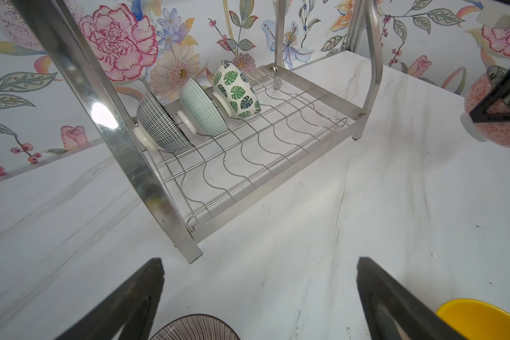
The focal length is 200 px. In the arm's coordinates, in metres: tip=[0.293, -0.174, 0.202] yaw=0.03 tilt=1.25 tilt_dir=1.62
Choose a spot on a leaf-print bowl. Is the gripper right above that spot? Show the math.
Leaf-print bowl: pixel (234, 94)
Going straight down, the gripper lands at: (267, 330)
Offset right in the picture ≈ -0.048 m
Offset up in the picture ≈ 0.304 m
Picture right, in the arm's axes = (cos(yaw), sin(yaw)) = (cos(0.03), sin(0.03)) = (1.000, 0.030)
Picture up, in the arm's axes = (-sin(yaw), cos(yaw)) = (-0.030, 1.000)
Move = offset right · picture right + offset up · picture up = -0.048 · (1.000, 0.030) + 0.304 · (-0.030, 1.000) = (-0.057, 0.303) m
Goal = tip + move = (0.293, -0.174) + (-0.057, 0.303) = (0.236, 0.129) m
Distance to move = √((-0.057)² + 0.303²) = 0.308 m
Lined up (within 0.02 m)? 0.308 ≥ 0.02, so no
